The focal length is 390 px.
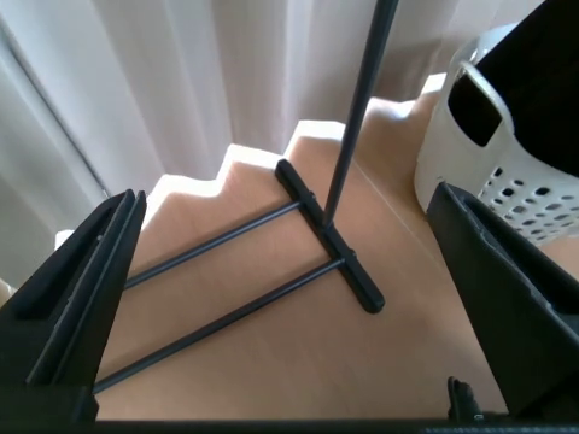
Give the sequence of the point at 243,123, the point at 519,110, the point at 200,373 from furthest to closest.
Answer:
the point at 243,123 → the point at 200,373 → the point at 519,110

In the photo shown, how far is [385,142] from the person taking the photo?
3.389 feet

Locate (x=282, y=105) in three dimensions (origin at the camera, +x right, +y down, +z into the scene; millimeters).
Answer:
(-15, -226, 808)

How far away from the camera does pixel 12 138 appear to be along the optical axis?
1.812 feet

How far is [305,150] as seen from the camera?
1009 millimetres

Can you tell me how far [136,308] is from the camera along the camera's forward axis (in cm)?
78.7

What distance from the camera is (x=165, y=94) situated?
0.655 meters

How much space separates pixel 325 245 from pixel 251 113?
0.322 m

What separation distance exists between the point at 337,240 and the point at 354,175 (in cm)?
20.4

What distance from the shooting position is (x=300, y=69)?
2.712 ft

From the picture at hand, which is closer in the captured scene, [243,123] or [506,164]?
[506,164]

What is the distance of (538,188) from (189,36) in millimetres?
582

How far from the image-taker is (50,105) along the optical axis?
522mm

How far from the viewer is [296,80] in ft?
2.692

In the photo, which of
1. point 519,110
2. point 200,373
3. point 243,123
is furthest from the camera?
point 243,123

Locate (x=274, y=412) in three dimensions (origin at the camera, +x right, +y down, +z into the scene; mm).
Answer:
(-28, 351, 710)

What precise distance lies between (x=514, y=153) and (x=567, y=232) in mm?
266

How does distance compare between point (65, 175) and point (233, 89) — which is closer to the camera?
point (65, 175)

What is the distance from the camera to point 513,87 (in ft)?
1.994

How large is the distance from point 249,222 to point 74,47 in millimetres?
485

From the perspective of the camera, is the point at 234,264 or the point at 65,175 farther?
the point at 234,264

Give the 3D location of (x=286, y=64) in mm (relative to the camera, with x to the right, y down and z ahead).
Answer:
(-6, -278, 725)

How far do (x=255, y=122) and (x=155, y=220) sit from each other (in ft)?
1.035
